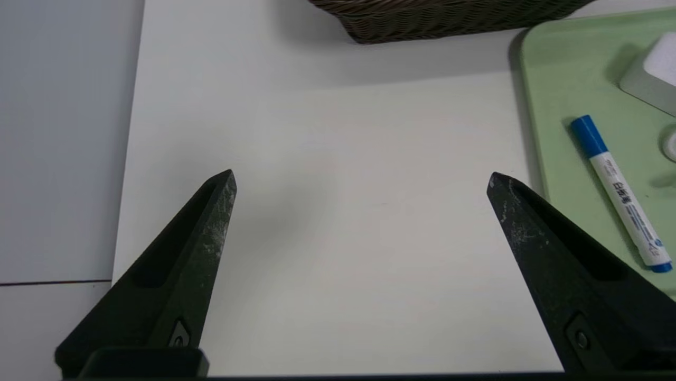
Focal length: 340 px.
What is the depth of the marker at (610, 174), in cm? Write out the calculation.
Actual span ~ 14.3 cm
Edge pixels: (579, 117), (663, 272)
Span in pixels = sqrt((663 - 579)**2 + (272 - 117)**2) = 176 px
Depth = focal length * actual span / span in pixels = 340 * 14.3 / 176 = 27.6 cm
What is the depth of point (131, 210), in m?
0.363
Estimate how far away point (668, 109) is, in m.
0.309
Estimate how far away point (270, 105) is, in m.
0.372
